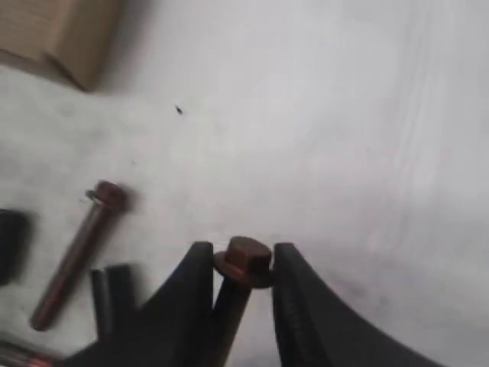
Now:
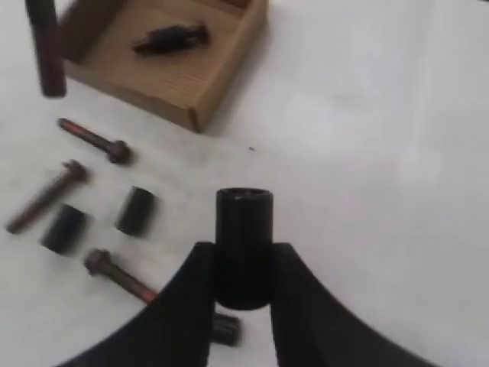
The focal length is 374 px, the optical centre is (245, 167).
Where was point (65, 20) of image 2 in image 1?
out of view
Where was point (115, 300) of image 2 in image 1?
out of view
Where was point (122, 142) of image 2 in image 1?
out of view
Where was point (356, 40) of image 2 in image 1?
out of view
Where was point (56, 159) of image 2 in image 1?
out of view
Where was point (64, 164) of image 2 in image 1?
out of view
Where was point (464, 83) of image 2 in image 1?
out of view
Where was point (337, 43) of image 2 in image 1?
out of view
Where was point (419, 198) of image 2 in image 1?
[433, 168]
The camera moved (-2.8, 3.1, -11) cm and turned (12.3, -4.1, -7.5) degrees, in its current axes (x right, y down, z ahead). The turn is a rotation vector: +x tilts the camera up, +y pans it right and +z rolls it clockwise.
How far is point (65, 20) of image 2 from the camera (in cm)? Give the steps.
Same point in image 1: out of view, so can't triangulate
Depth by eye ≈ 33.7 cm
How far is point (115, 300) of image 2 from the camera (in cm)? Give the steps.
Same point in image 1: out of view, so can't triangulate
Depth by eye ≈ 27.2 cm
